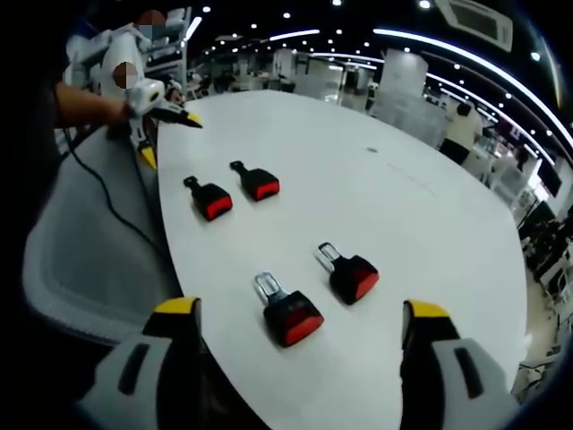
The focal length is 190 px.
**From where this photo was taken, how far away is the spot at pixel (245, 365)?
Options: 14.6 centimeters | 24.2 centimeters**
14.6 centimeters

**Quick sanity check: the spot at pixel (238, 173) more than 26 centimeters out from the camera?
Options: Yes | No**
Yes

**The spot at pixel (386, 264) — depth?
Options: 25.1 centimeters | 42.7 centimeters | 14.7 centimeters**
25.1 centimeters

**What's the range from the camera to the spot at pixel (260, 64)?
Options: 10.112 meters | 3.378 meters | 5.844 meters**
3.378 meters

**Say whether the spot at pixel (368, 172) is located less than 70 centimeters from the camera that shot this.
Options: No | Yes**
Yes

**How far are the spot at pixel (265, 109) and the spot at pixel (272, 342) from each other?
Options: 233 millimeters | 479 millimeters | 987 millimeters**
987 millimeters

